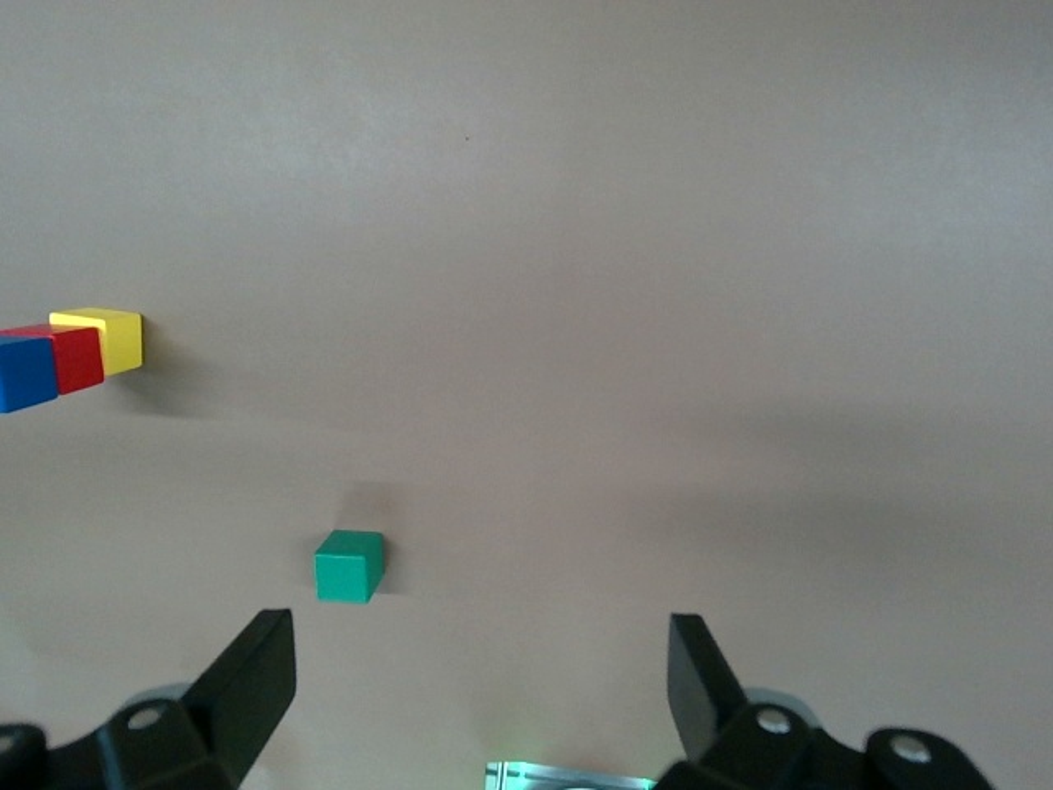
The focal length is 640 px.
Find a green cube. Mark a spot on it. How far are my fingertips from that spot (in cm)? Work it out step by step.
Where the fingertips would meet: at (488, 629), depth: about 16.4 cm
Green cube: at (349, 568), depth: about 58.1 cm
Ahead = object depth - fingertip depth = 58.1 - 16.4 = 41.7 cm
Right of the fingertips: about -15.5 cm
Down from the fingertips: about 9.7 cm
Total distance = sqrt(ahead^2 + right^2 + down^2) = sqrt(41.7^2 + (-15.5)^2 + 9.7^2) = 45.5 cm
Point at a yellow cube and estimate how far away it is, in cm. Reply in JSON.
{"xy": [104, 338], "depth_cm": 54.1}
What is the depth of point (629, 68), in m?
0.506
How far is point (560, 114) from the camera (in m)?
0.517
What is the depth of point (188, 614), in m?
0.661
